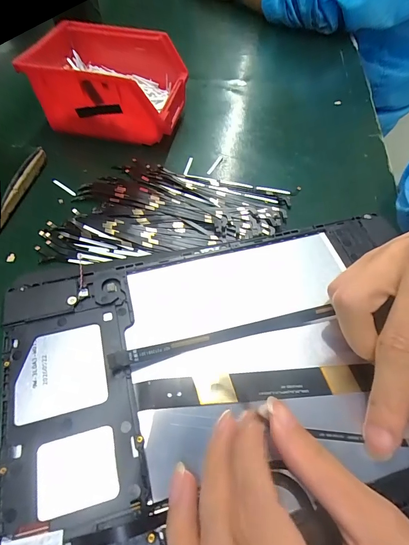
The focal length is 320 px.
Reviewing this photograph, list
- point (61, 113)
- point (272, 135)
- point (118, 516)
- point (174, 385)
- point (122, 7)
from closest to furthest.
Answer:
1. point (118, 516)
2. point (174, 385)
3. point (61, 113)
4. point (272, 135)
5. point (122, 7)

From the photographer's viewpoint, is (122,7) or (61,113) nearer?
(61,113)

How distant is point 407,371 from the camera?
134 mm

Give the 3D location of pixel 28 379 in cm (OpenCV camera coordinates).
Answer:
(-8.5, 5.2, 15.5)

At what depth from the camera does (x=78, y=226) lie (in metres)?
0.27

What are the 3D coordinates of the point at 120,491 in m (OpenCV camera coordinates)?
(-0.034, 0.090, 0.132)

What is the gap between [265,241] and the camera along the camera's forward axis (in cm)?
20.6

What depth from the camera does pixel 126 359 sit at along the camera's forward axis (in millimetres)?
155

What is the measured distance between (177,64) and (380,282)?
1.062 ft

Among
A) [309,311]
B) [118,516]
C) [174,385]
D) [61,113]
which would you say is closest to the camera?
[118,516]

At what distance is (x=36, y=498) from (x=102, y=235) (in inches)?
7.25

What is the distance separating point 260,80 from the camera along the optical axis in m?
0.44

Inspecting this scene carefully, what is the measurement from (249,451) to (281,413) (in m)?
0.03

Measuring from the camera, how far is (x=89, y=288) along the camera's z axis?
0.591 ft

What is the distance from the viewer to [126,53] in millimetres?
338

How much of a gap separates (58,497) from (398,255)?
18.3cm

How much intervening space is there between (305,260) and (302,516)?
0.436 ft

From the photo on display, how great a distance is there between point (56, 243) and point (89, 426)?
168 mm

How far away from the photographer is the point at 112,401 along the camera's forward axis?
0.15m

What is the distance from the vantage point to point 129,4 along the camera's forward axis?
0.53 meters

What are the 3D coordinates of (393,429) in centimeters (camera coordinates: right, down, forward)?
(8.0, 6.7, 13.6)

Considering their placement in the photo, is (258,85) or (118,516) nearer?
(118,516)
